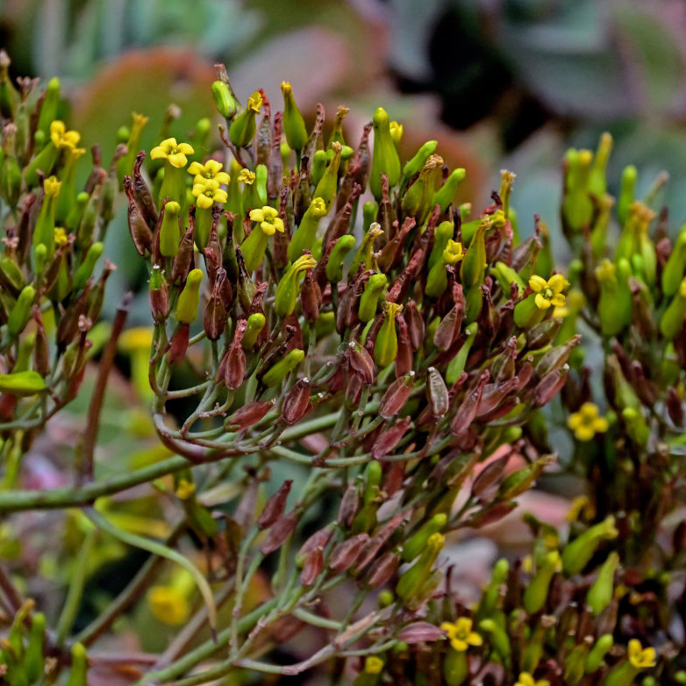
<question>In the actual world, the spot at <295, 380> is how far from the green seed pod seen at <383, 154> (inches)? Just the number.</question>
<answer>1.6</answer>
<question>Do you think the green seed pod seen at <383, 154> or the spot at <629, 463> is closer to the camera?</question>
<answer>green seed pod seen at <383, 154></answer>
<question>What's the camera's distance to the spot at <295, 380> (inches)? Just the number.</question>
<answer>10.9</answer>
